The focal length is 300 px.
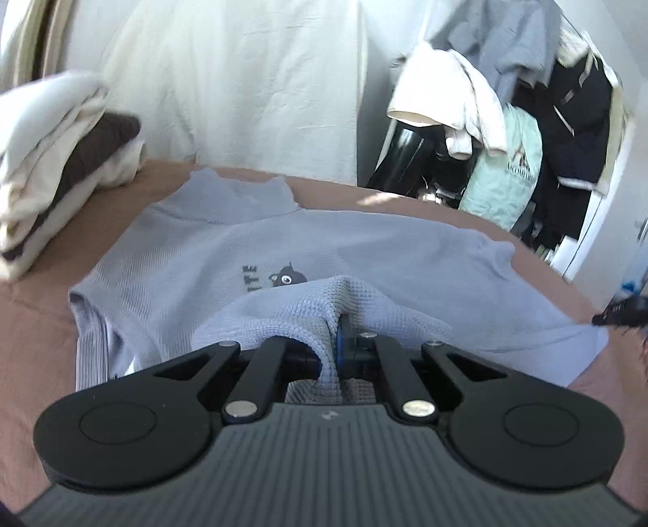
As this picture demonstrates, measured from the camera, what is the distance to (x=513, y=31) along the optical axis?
77.8cm

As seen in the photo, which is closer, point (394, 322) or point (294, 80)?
point (394, 322)

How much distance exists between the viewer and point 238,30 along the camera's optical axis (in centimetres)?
60.5

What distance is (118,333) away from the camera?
0.607ft

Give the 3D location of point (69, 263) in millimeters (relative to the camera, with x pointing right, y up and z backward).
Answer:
(-273, -9, -230)

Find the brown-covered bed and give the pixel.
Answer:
(36, 324)

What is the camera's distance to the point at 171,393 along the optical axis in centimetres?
6.1

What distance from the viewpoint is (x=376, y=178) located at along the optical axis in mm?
1058

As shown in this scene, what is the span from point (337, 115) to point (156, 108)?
506 millimetres

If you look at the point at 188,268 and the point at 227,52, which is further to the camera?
the point at 227,52

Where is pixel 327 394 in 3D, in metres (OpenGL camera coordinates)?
(0.000, -0.050, -0.100)

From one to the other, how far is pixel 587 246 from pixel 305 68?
303.6cm

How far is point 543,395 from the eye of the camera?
56 millimetres

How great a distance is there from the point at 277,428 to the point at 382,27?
132.8cm

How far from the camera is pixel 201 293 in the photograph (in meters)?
0.25

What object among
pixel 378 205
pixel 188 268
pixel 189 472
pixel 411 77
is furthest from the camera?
pixel 411 77

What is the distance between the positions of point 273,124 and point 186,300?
2.122 feet

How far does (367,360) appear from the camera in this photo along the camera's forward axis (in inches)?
3.83
